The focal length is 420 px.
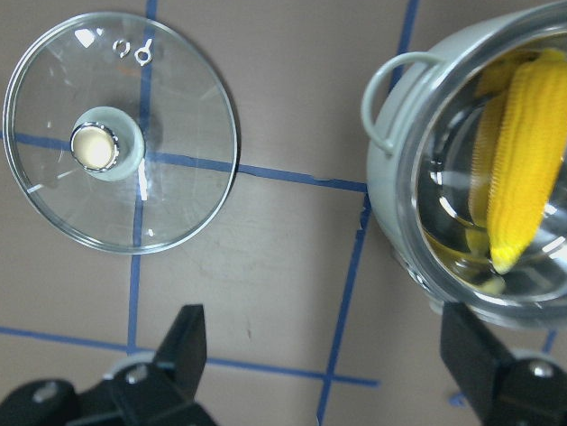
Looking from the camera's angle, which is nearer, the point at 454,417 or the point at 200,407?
the point at 200,407

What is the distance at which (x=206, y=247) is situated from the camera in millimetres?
463

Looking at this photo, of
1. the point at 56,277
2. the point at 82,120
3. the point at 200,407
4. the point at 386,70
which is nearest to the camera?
the point at 200,407

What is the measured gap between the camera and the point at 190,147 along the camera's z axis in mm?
432

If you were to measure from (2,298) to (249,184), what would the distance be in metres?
0.322

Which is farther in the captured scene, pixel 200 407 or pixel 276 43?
pixel 276 43

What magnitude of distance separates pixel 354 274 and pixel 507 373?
14.22 inches

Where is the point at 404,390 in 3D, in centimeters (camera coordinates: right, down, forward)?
(14.5, 21.3, 50.4)

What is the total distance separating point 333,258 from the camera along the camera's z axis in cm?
45.9

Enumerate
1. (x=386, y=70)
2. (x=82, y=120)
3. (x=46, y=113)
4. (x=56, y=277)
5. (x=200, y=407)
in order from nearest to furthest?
1. (x=200, y=407)
2. (x=386, y=70)
3. (x=82, y=120)
4. (x=46, y=113)
5. (x=56, y=277)

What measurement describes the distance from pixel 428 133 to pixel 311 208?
0.176 meters

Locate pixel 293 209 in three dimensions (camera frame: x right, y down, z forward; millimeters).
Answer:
(11, -3, 446)

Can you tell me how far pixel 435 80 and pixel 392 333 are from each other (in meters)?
0.305

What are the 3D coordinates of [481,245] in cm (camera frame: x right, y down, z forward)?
(18.8, 3.1, 39.6)

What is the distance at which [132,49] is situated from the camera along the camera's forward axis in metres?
0.407

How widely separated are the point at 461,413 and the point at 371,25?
1.499ft

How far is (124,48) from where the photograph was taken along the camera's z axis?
1.336 ft

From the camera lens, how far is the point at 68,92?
42.3 centimetres

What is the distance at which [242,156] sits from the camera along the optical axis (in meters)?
0.432

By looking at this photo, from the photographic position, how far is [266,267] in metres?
0.467

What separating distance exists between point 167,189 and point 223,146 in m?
0.076

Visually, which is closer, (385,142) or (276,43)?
(385,142)

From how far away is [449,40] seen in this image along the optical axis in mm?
319
